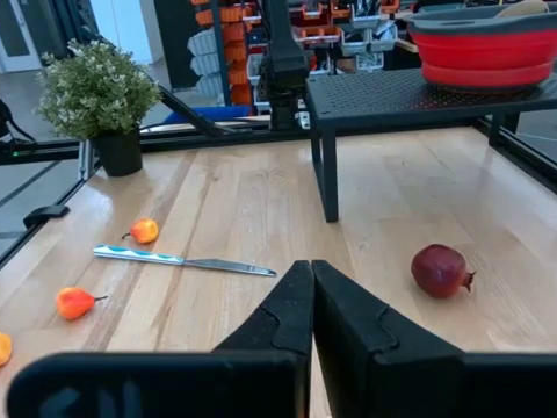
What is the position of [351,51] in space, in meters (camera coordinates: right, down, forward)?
(0.433, -0.940, 2.239)

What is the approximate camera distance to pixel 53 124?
0.560 m

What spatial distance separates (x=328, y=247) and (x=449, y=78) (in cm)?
24.2

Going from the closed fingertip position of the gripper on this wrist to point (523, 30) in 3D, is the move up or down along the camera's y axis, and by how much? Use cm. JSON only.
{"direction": "up", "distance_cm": 19.3}

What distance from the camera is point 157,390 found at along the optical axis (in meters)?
0.035

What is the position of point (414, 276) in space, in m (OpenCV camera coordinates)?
(0.129, 0.064, 0.355)

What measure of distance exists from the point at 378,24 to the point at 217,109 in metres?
1.195

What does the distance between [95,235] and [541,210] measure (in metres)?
0.572

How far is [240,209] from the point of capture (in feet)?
1.720

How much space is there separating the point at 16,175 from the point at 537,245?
3.607m

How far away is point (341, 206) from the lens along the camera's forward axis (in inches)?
20.11

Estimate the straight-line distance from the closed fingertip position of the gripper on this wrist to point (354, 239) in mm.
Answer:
343

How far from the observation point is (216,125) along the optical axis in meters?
0.741

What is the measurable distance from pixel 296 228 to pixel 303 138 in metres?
0.320

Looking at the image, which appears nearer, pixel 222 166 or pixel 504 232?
pixel 504 232

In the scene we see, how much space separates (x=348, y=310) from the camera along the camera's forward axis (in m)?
0.073

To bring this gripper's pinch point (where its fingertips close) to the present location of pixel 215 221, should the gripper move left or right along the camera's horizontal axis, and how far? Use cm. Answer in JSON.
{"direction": "left", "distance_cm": 9.4}

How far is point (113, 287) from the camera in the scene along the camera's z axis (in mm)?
401

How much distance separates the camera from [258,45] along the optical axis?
2.466 m

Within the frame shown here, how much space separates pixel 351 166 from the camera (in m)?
0.621

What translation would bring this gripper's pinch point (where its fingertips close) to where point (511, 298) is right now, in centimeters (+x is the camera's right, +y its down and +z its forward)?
(20.4, 6.3, 23.3)

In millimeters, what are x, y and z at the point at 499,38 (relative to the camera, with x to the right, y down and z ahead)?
(221, -170, 375)

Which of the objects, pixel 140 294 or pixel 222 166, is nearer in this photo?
pixel 140 294

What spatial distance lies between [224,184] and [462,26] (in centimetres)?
38.3

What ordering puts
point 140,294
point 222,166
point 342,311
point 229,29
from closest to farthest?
point 342,311
point 140,294
point 222,166
point 229,29

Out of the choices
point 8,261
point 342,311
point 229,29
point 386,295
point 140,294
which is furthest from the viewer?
point 229,29

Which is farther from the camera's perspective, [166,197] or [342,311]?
[166,197]
